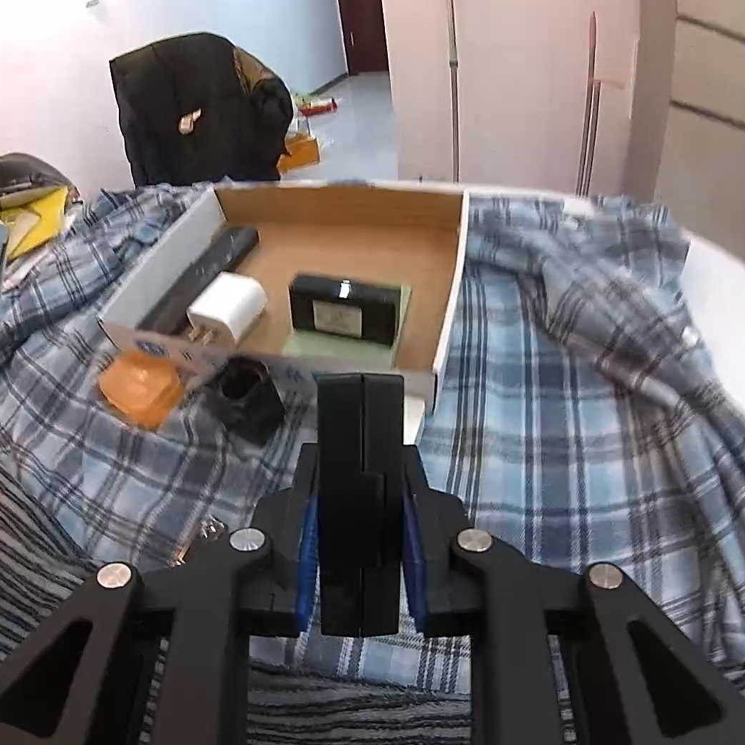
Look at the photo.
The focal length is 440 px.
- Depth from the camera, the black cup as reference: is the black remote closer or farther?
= farther
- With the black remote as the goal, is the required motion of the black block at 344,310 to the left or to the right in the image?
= left
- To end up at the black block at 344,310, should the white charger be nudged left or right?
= right
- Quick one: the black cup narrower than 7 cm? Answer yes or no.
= yes
